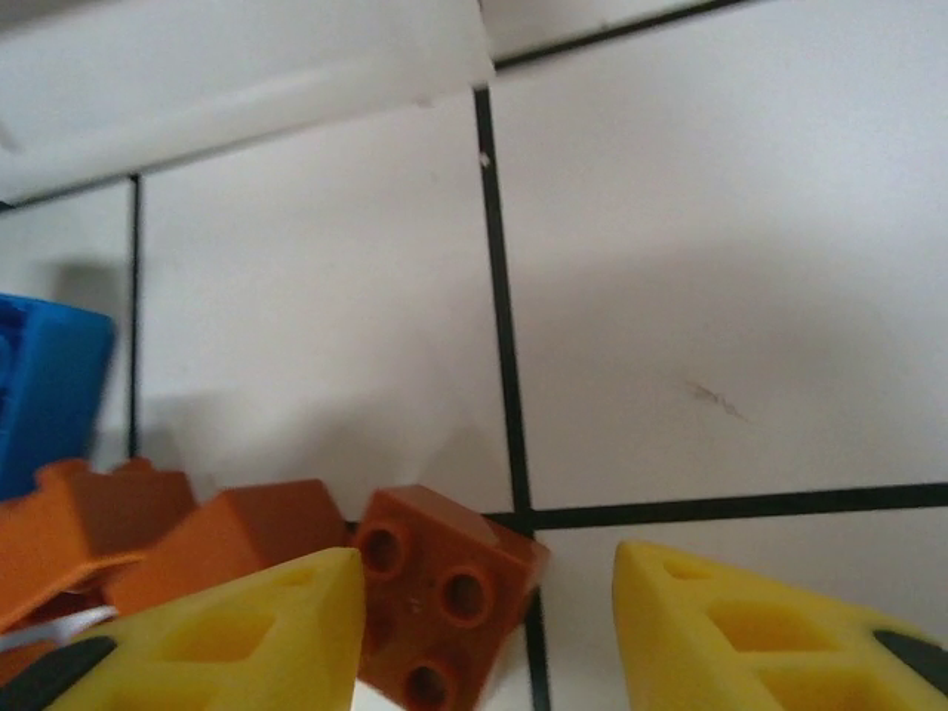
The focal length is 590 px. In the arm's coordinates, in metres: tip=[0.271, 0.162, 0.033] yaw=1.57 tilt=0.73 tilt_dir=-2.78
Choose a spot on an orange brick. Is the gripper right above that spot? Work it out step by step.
Orange brick: pixel (445, 593)
Where the gripper would land: (491, 575)
Offset right in the picture ≈ -0.007 m
Offset up in the picture ≈ -0.002 m
Picture right, in the arm's axes = (cos(yaw), sin(yaw)) = (cos(1.57), sin(1.57)) = (0.001, 1.000)
Picture up, in the arm's axes = (-sin(yaw), cos(yaw)) = (-1.000, 0.001)
Move = offset right * picture right + offset up * picture up = -0.007 * (0.001, 1.000) + (-0.002) * (-1.000, 0.001) = (0.002, -0.007) m
New position = tip + move = (0.271, 0.162) + (0.002, -0.007) = (0.273, 0.155) m
Length of the move = sqrt(0.002^2 + (-0.007)^2) = 0.007 m
Lined up (within 0.02 m)? 0.007 < 0.02, so yes
